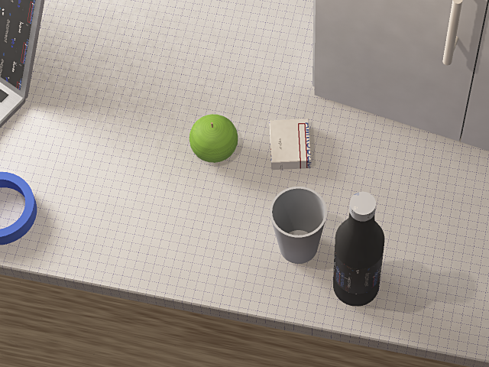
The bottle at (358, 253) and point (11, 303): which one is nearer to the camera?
The bottle at (358, 253)
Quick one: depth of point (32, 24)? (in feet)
6.0 ft
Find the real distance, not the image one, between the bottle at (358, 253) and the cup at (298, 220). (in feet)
0.6 ft
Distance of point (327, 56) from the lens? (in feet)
5.9 ft
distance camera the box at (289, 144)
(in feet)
6.1 ft
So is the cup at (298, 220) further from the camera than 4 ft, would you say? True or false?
True
